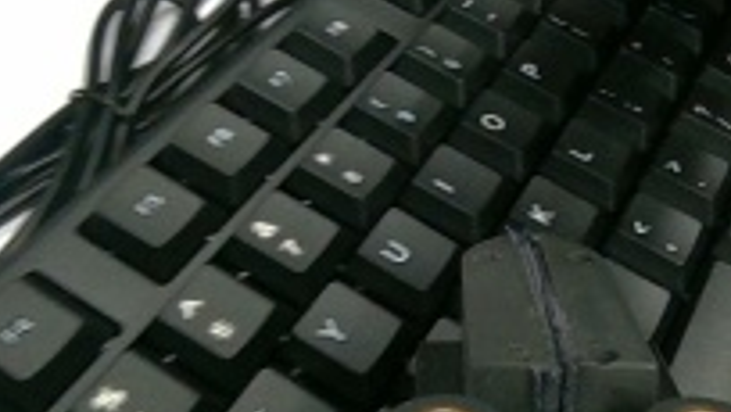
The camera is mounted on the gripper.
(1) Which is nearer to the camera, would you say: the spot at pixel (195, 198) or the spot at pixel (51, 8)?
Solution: The spot at pixel (195, 198)
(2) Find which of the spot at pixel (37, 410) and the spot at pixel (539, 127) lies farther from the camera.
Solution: The spot at pixel (539, 127)
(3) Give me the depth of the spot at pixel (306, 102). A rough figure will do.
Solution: 16 centimetres
